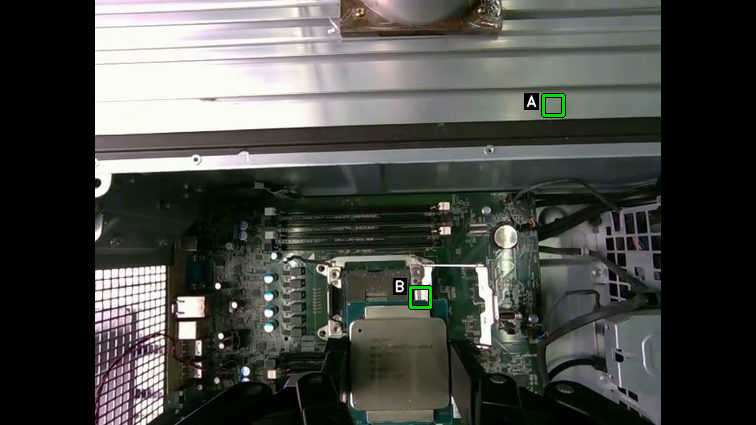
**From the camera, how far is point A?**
13.1 inches.

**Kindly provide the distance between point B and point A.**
8.8 inches.

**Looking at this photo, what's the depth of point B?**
11.6 inches.

